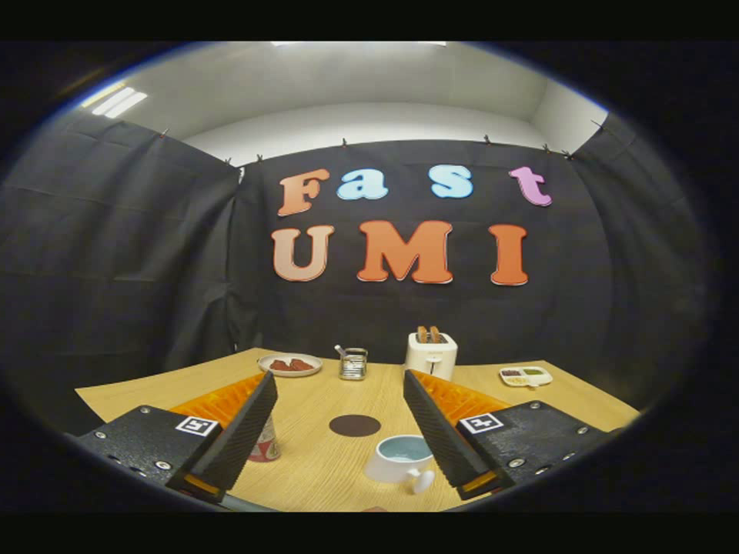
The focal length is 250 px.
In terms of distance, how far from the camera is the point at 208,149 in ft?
5.090

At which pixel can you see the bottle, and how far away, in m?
(266, 446), 0.268 m

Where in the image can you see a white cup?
[402, 458]

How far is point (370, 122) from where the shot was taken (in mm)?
1293

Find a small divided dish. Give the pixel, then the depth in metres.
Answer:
(524, 375), 0.656 metres

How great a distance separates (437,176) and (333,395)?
1.056 meters

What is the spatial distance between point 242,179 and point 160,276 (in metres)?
0.851

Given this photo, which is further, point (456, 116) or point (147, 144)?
point (456, 116)

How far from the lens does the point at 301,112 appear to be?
1.420m

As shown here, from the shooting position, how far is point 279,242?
1210 mm

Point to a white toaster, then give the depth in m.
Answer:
[431,352], 0.622 m

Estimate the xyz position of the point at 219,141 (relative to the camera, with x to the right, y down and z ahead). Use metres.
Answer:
(-1.180, -1.343, 1.532)

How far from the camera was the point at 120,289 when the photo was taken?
0.665m

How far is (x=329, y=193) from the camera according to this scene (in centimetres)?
116.7

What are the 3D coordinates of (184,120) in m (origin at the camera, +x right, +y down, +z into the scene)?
(-1.508, -1.633, 1.299)

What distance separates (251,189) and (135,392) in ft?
4.348

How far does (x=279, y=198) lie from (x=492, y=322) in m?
1.240

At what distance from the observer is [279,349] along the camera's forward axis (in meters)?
1.147

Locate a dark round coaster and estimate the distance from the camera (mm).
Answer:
(355, 425), 442 mm

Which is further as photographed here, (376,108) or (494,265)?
(376,108)

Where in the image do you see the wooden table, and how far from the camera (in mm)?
(309,469), 273 mm

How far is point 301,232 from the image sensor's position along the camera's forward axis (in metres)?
1.182
